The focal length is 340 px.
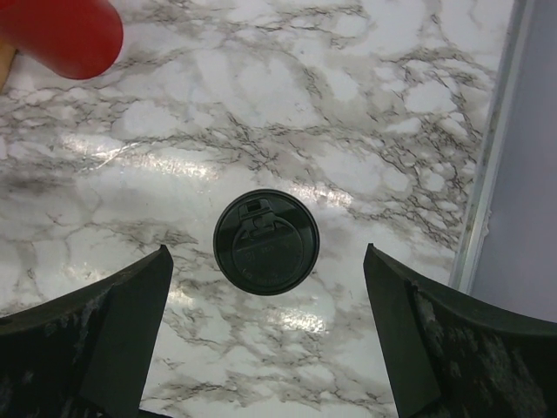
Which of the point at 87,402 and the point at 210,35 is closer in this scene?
the point at 87,402

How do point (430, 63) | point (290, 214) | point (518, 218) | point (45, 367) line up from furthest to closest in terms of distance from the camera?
1. point (430, 63)
2. point (518, 218)
3. point (290, 214)
4. point (45, 367)

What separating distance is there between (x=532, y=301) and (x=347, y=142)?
0.242 metres

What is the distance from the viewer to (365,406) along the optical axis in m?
0.394

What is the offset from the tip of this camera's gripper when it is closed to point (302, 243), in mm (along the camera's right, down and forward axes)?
(24, 7, 131)

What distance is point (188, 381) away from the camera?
398mm

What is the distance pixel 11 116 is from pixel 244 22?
30.0cm

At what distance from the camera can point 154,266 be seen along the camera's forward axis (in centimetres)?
12.8

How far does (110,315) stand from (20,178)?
41.1 cm

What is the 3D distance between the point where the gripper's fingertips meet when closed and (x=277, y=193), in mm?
141

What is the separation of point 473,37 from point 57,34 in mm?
447

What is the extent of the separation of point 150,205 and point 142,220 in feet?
0.069

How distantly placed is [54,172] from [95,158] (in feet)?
0.172

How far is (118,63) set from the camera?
40.3 centimetres

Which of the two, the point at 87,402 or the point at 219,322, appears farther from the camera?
the point at 219,322

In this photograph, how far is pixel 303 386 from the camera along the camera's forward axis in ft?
1.298

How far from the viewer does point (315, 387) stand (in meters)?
0.395

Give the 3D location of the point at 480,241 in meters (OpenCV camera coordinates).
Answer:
(0.235, 0.036, 0.398)

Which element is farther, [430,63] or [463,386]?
[430,63]

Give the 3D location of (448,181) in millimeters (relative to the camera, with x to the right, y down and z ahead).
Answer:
(194, -34, 394)

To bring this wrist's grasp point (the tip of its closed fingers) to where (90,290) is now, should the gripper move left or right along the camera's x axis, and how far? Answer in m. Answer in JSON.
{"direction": "left", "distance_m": 0.049}

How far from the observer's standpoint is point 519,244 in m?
0.349

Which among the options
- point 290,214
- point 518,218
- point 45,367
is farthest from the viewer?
point 518,218

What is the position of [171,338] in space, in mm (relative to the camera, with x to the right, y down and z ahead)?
(-129, 150, 399)

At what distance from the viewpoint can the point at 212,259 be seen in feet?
1.309

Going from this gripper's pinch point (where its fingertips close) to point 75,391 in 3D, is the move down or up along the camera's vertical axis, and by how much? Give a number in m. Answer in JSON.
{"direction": "down", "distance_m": 0.023}

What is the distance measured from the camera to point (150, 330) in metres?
0.125
